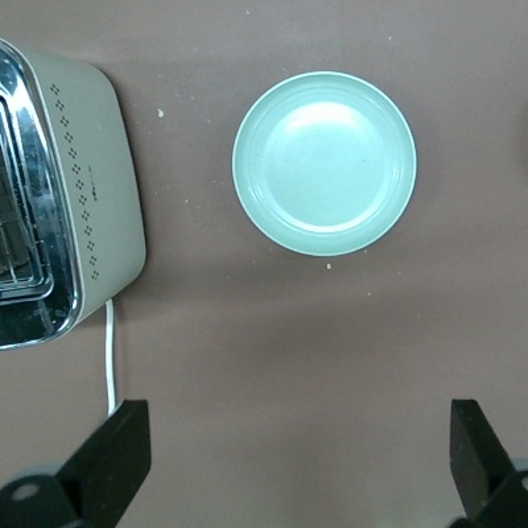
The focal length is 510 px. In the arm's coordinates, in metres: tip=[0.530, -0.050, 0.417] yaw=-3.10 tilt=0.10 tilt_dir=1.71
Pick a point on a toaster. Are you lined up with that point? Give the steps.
Toaster: pixel (23, 126)
Going straight down, the gripper lands at: (321, 202)
Offset right in the picture: about -0.221 m
Offset up in the picture: about 0.091 m
Picture right, in the arm's axes = (cos(yaw), sin(yaw)) = (cos(-3.10), sin(-3.10)) = (-0.999, -0.042)
Picture up, in the arm's axes = (-sin(yaw), cos(yaw)) = (0.042, -0.999)
Move = offset right * picture right + offset up * picture up = -0.221 * (-0.999, -0.042) + 0.091 * (0.042, -0.999) = (0.225, -0.082) m
Target = tip + move = (0.530, -0.050) + (0.225, -0.082) = (0.755, -0.132) m
Length of the move = sqrt(0.225^2 + (-0.082)^2) = 0.239 m
Lined up (within 0.02 m)? 0.239 >= 0.02, so no
